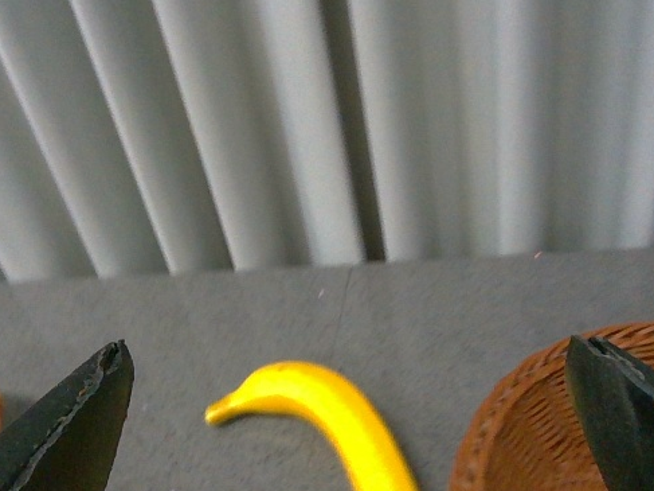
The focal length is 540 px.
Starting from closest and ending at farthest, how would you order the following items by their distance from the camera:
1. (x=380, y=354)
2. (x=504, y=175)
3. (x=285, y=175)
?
(x=380, y=354) < (x=504, y=175) < (x=285, y=175)

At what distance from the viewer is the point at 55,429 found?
0.07m

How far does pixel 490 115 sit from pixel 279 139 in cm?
21.1

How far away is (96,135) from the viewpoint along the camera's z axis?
573 millimetres

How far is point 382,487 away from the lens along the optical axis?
0.32 metres

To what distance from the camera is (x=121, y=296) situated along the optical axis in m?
0.63

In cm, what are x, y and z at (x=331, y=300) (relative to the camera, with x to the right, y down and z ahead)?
(0.3, 5.7, 55.5)

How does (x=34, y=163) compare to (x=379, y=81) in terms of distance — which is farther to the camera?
(x=34, y=163)

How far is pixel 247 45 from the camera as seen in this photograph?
512mm

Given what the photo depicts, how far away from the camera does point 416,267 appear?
58.1 cm

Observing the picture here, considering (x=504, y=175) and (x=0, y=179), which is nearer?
(x=504, y=175)

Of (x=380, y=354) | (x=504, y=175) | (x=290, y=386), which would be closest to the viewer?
(x=290, y=386)

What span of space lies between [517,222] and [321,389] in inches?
10.60

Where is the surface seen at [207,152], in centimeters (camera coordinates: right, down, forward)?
(-12.3, -9.5, 54.0)

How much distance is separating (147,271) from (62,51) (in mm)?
276

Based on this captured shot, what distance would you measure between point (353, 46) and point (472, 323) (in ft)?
0.88

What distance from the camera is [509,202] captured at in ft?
1.72

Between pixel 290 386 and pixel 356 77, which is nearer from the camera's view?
pixel 290 386

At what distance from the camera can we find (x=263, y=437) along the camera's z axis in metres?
0.41

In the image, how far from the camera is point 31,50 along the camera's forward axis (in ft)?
1.68

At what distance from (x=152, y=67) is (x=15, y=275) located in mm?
345

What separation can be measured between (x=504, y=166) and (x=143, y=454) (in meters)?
0.40

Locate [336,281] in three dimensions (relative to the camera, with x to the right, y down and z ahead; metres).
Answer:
(0.009, 0.039, 0.583)
